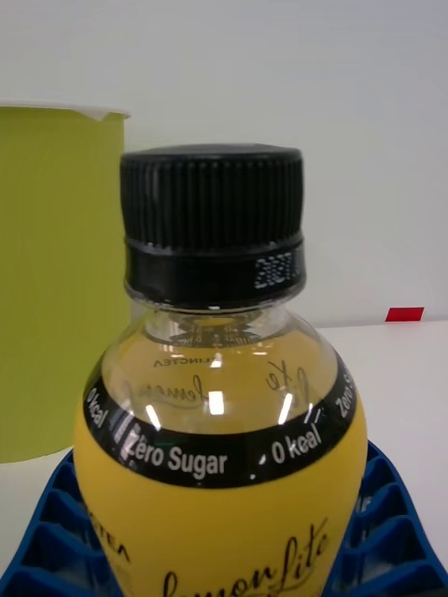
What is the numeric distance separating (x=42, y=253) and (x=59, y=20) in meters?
0.227

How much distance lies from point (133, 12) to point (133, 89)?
0.185 feet

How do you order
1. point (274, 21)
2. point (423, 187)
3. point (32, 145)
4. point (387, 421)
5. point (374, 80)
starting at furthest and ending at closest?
point (423, 187)
point (374, 80)
point (274, 21)
point (387, 421)
point (32, 145)

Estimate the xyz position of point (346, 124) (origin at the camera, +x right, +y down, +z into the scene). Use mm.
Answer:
(121, -171, 354)

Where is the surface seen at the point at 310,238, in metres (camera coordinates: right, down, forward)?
(0.095, -0.067, 0.399)

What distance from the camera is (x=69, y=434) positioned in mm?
273

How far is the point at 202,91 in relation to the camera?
0.332 meters

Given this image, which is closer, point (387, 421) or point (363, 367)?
point (387, 421)

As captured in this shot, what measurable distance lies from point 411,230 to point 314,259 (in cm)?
11.3

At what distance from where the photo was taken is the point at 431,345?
0.396m

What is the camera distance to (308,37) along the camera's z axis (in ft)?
1.053

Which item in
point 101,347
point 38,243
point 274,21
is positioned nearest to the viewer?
point 38,243

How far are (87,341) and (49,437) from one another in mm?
78

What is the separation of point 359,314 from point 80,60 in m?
0.390

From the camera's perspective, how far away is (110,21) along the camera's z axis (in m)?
0.305

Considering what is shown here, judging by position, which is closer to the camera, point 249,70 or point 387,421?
point 387,421

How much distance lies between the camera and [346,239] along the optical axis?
403mm

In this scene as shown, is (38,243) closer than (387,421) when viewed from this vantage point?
Yes

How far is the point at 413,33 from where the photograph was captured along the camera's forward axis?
1.073 ft

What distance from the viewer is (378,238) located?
1.332 feet

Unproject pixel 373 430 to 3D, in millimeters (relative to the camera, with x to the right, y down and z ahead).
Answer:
(117, 102, 283)

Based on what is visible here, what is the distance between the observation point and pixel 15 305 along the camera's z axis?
216mm
